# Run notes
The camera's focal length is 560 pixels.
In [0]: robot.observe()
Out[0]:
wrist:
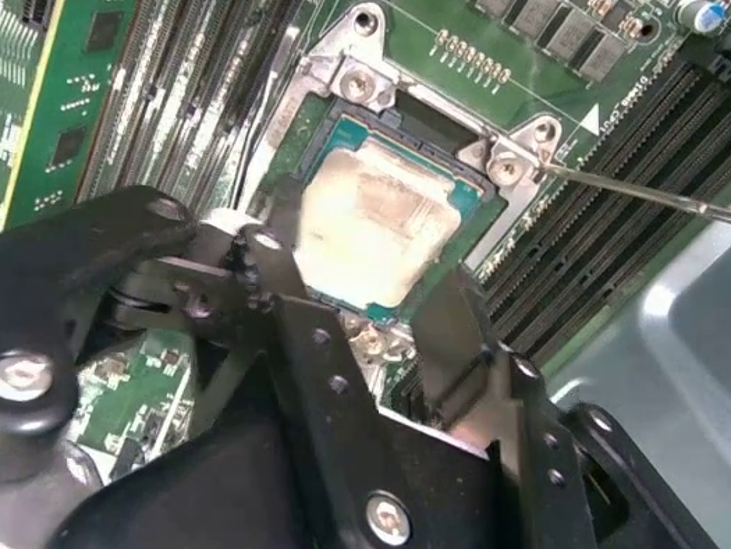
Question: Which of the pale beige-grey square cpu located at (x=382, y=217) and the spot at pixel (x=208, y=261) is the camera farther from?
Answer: pale beige-grey square cpu located at (x=382, y=217)

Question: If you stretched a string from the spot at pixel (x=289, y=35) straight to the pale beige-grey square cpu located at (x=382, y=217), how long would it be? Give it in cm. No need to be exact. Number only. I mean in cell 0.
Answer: 5

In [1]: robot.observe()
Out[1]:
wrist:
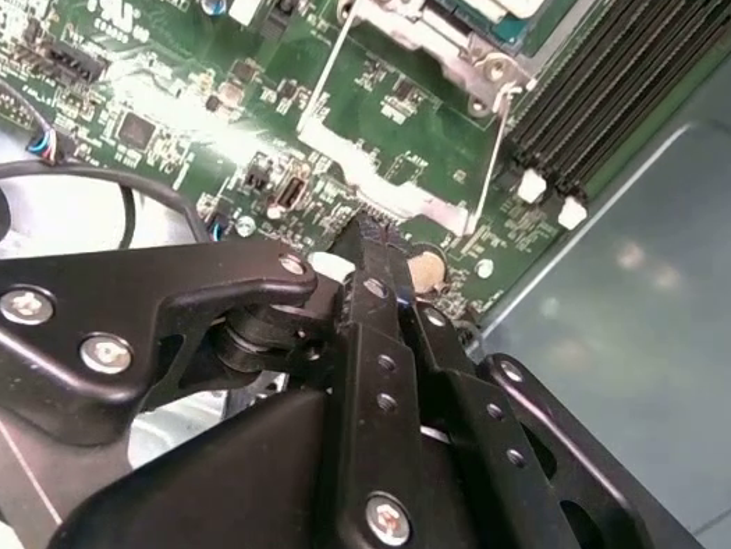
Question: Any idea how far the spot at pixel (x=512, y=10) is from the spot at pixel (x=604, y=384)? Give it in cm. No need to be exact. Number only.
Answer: 12

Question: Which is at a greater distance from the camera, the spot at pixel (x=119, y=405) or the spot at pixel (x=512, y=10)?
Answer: spot at pixel (x=512, y=10)

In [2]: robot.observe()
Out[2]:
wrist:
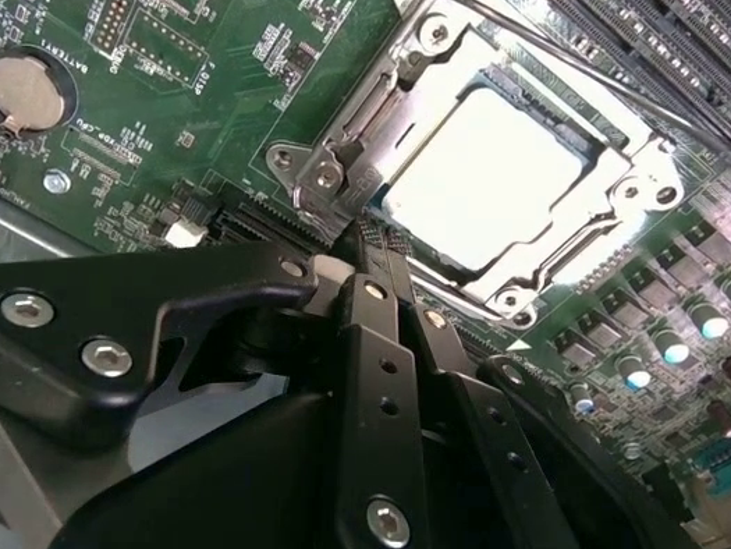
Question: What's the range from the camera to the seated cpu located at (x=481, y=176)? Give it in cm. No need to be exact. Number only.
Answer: 15

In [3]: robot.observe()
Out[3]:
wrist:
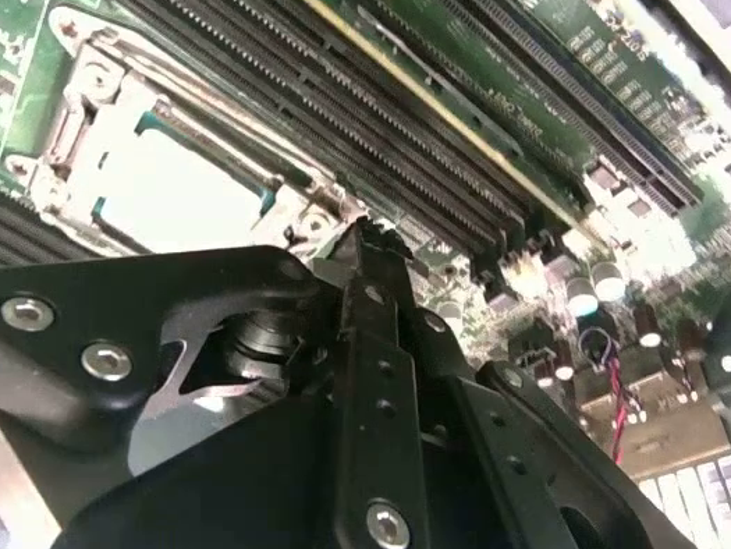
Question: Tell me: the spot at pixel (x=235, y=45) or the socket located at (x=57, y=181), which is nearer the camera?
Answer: spot at pixel (x=235, y=45)

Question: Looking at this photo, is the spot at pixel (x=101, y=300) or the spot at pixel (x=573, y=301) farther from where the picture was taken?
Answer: spot at pixel (x=573, y=301)

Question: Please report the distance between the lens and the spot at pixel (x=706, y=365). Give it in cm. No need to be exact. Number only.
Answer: 18

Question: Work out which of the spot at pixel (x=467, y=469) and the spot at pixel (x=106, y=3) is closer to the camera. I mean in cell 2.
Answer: spot at pixel (x=467, y=469)

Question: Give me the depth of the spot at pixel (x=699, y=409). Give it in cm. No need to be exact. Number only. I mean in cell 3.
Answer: 18

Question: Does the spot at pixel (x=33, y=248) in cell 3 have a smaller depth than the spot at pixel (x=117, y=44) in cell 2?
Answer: No.

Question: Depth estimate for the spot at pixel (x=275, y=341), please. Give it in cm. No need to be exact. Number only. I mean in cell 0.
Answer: 9

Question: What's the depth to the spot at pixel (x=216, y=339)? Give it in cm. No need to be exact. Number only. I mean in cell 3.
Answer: 11

